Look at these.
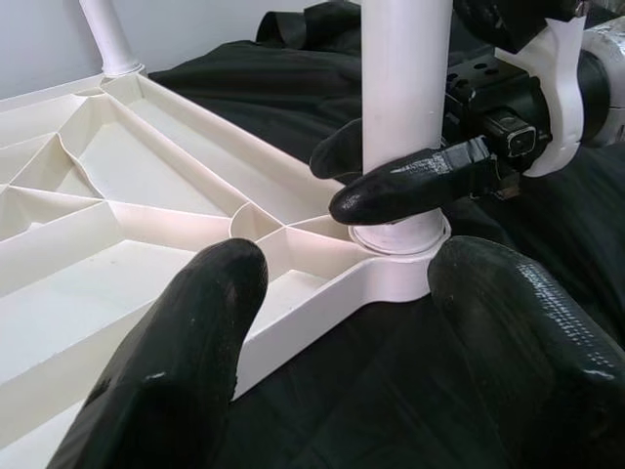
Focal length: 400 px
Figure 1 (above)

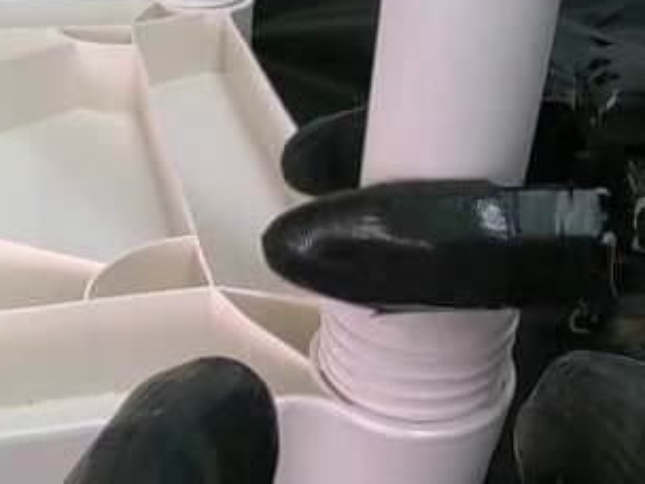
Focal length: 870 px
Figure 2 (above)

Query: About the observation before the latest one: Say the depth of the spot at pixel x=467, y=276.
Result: 82 mm
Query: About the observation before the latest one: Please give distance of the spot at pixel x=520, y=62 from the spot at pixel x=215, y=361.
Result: 154 mm
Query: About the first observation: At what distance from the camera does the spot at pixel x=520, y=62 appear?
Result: 153 mm
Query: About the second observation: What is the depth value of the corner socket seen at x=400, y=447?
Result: 202 mm
